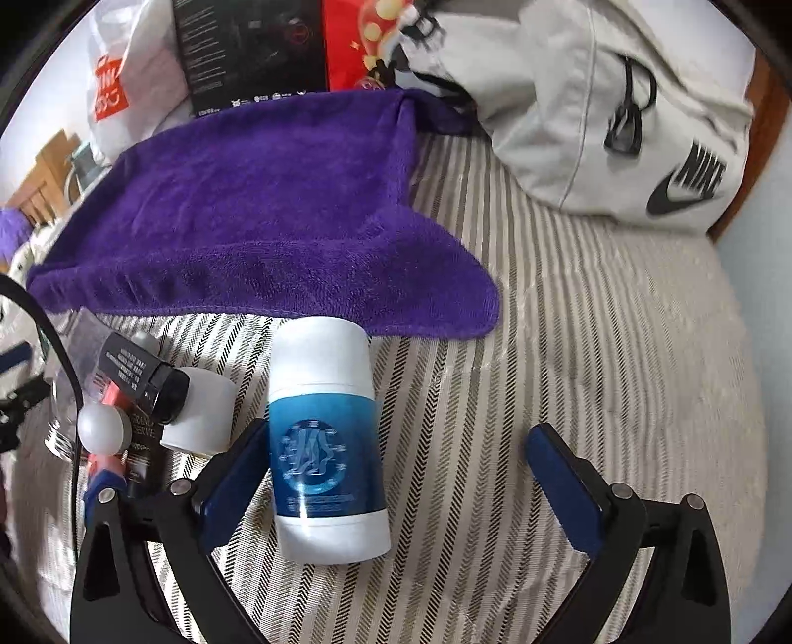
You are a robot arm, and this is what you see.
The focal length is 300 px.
Which border of the frame, right or left, lies furthest from the purple towel at (273, 206)?
Answer: right
Going by the picture, should the purple towel at (273, 206) be shifted right or left to make it less off-centre?
Answer: right
